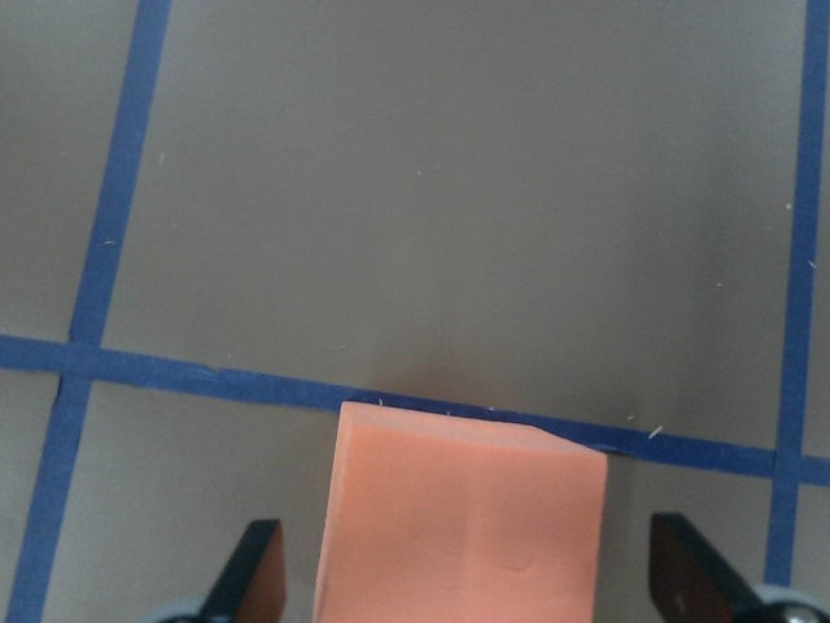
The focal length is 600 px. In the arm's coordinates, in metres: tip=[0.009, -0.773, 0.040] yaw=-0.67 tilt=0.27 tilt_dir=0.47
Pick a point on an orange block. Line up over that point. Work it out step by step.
Orange block: pixel (462, 519)
Spot straight below the gripper: (463, 533)
Error right in the picture ≈ -0.005 m
Error up in the picture ≈ 0.008 m
Picture right, in the arm's axes = (cos(yaw), sin(yaw)) = (cos(-0.67), sin(-0.67)) = (0.784, -0.621)
Picture up, in the arm's axes = (-sin(yaw), cos(yaw)) = (0.621, 0.784)
Move = error right · picture right + error up · picture up = -0.005 · (0.784, -0.621) + 0.008 · (0.621, 0.784) = (0.001, 0.009) m
Target = tip + move = (0.009, -0.773) + (0.001, 0.009) = (0.010, -0.764) m
Length of the move = √(0.001² + 0.009²) = 0.009 m
Lined up before the move (within 0.02 m)? 0.009 < 0.02, so yes
